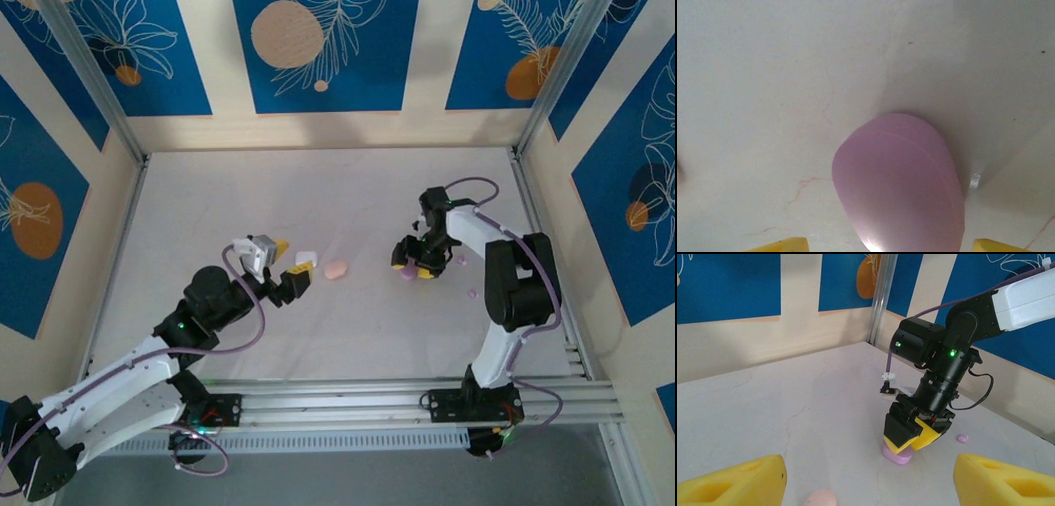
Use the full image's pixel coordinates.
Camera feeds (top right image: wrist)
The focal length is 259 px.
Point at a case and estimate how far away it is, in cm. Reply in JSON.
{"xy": [900, 191], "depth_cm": 8.5}
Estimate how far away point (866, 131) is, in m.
0.09
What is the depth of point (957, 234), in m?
0.09
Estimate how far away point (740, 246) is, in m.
0.19
